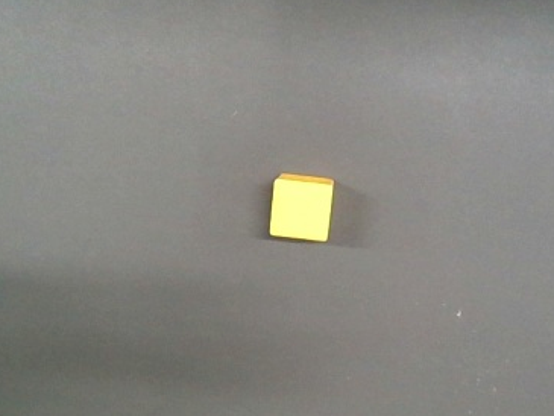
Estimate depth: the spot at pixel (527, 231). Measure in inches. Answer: 21 inches.
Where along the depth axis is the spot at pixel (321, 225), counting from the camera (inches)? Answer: 20 inches.
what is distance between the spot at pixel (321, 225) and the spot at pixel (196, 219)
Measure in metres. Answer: 0.13 metres.
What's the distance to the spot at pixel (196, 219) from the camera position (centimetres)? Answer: 57 centimetres.
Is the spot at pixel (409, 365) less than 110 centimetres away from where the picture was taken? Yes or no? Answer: Yes.
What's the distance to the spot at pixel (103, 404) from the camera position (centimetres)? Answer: 60 centimetres.
